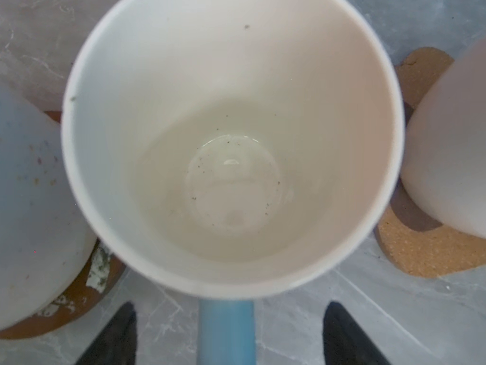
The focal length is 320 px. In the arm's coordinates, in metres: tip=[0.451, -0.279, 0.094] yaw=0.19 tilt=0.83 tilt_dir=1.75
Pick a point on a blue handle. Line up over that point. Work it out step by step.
Blue handle: pixel (226, 353)
Where the gripper would land: (228, 324)
Gap right in the image ≈ 0.000 m
Gap up in the image ≈ -0.002 m
Image right, in the arm's axes = (cos(yaw), sin(yaw)) = (cos(0.19), sin(0.19)) = (0.982, 0.189)
Image up, in the arm's axes = (-sin(yaw), cos(yaw)) = (-0.189, 0.982)
Move = gap right × image right + gap up × image up = 0.000 × (0.982, 0.189) + (-0.002) × (-0.189, 0.982) = (0.000, -0.002) m
Goal = tip + move = (0.451, -0.279) + (0.000, -0.002) = (0.451, -0.281) m
Distance to move = √(0.000² + (-0.002)²) = 0.002 m
Lined up already (within 0.02 m)? 0.002 < 0.02, so yes
